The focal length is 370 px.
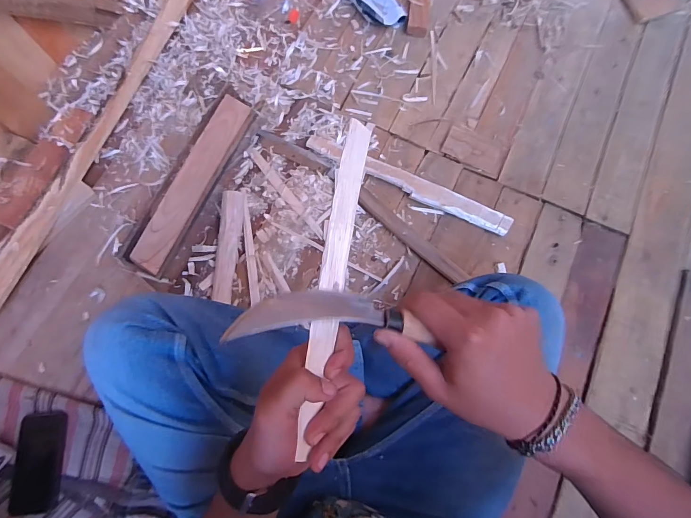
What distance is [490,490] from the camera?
1.658 ft

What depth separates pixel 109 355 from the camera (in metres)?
0.41

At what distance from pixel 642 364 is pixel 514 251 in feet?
0.95

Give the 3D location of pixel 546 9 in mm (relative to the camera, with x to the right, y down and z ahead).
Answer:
(490, -617, 950)

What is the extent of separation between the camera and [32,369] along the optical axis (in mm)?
637

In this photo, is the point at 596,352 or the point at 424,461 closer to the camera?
the point at 424,461

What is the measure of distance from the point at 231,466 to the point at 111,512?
46.3 cm

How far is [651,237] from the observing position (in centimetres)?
80.1

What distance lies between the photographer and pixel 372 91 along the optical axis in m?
0.85

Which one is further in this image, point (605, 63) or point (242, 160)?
point (605, 63)

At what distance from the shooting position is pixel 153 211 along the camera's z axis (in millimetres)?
684

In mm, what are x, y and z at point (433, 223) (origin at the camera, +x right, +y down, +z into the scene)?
(178, -73, 786)

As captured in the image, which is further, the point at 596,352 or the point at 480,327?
the point at 596,352

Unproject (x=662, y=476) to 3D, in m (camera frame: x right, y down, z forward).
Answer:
(0.236, 0.163, 0.305)

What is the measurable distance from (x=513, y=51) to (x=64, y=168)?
1.03 metres

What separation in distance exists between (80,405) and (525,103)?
1.10 metres

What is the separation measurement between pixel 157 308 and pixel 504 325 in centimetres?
39.0

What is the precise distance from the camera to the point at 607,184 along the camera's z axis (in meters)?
0.84

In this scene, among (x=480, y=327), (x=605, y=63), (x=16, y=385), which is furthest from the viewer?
(x=605, y=63)

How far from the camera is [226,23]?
872mm

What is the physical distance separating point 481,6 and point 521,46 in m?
0.14

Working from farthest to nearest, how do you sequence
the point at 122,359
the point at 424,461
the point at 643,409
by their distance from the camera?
1. the point at 643,409
2. the point at 424,461
3. the point at 122,359

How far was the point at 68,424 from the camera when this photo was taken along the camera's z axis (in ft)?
2.04
